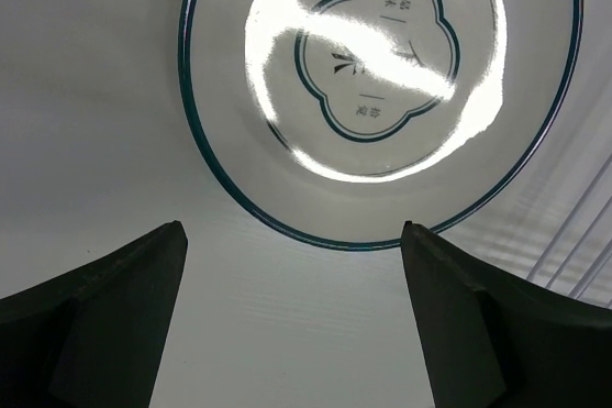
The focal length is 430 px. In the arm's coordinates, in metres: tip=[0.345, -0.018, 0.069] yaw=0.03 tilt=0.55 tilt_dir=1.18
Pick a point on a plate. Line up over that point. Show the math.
Plate: at (378, 61)
Spot straight below the gripper: (265, 171)
Error right in the picture ≈ 0.053 m
Error up in the picture ≈ 0.049 m
Picture right, in the arm's axes = (cos(yaw), sin(yaw)) = (cos(0.03), sin(0.03)) = (1.000, 0.030)
Picture up, in the arm's axes = (-sin(yaw), cos(yaw)) = (-0.030, 1.000)
Move = error right × picture right + error up × picture up = 0.053 × (1.000, 0.030) + 0.049 × (-0.030, 1.000) = (0.052, 0.051) m
Goal = tip + move = (0.345, -0.018) + (0.052, 0.051) = (0.397, 0.033) m
Distance to move = √(0.052² + 0.051²) = 0.073 m
Lined up before the move (within 0.02 m)? 0.073 ≥ 0.02, so no
